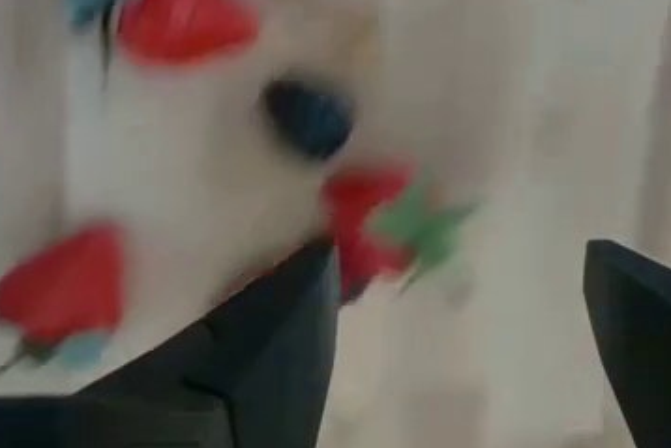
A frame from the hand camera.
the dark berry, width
About 3.0 centimeters across.

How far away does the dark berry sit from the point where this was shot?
Around 18.4 centimeters.

